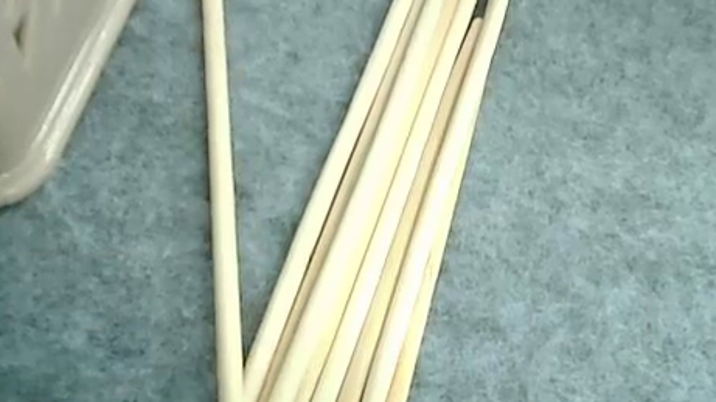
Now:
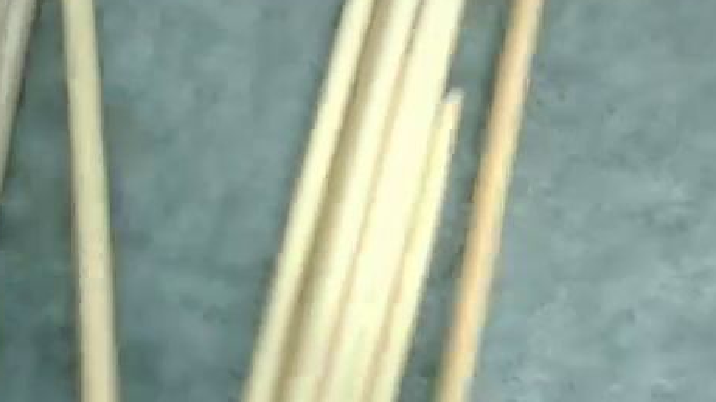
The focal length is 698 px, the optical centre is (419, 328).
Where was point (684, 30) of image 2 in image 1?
[600, 25]
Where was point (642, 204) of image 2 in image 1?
[574, 117]
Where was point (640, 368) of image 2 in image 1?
[572, 217]
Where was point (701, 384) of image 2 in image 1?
[613, 235]
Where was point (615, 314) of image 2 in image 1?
[555, 180]
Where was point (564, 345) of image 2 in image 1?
[520, 192]
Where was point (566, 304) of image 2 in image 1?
[522, 167]
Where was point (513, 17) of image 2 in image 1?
out of view
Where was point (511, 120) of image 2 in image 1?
[490, 47]
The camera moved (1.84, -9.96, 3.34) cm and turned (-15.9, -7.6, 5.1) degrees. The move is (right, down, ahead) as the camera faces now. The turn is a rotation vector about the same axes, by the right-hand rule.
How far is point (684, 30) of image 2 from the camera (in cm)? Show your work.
Match in image 1: (600, 25)
Lens distortion: small
Corrected for the turn = (600, 25) rotated by (15.9, 7.6, -5.1) degrees = (705, -293)
Disparity in y = -293 - 30 = -323 px
Pixels from centre = -293 - 328 = -621 px
Depth = (focal length * move down - pixels from centre * move ahead) / disparity = (698 * (-9.96) - (-621) * 3.34) / (-323) = (-6952.08 - (-2074.14)) / (-323) = -4877.94 / (-323) = 15.1 cm
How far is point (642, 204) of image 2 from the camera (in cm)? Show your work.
Match in image 1: (574, 117)
Lens distortion: small
Corrected for the turn = (574, 117) rotated by (15.9, 7.6, -5.1) degrees = (673, -157)
Disparity in y = -157 - 204 = -361 px
Pixels from centre = -157 - 328 = -485 px
Depth = (focal length * move down - pixels from centre * move ahead) / disparity = (698 * (-9.96) - (-485) * 3.34) / (-361) = (-6952.08 - (-1619.9)) / (-361) = -5332.18 / (-361) = 14.8 cm
